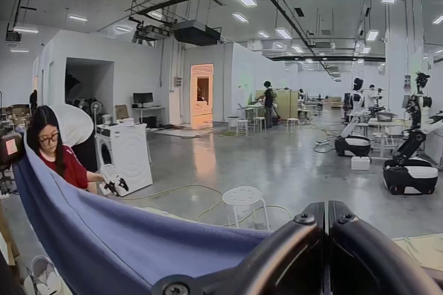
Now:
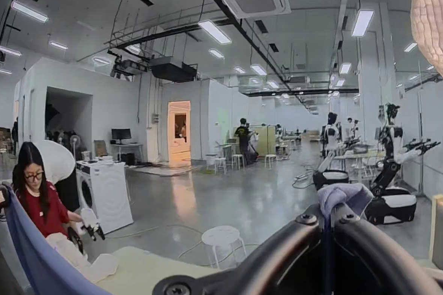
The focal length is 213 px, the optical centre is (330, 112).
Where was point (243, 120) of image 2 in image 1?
[267, 83]
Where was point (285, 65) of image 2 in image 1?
[310, 30]
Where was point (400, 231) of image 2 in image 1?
[419, 203]
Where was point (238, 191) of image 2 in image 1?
[259, 153]
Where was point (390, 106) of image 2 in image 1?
[420, 75]
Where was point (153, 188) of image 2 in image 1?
[174, 149]
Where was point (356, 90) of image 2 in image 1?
[382, 58]
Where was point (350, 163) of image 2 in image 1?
[372, 131]
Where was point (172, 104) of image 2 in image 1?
[195, 68]
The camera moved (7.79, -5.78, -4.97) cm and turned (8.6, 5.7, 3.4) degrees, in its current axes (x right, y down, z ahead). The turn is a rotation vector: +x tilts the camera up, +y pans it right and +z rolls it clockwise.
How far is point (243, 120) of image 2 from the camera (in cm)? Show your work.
Match in image 1: (267, 83)
Lens distortion: too large to triangulate
Depth ≈ 659.6 cm
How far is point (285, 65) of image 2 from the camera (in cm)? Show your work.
Match in image 1: (310, 30)
Lens distortion: too large to triangulate
Depth ≈ 795.2 cm
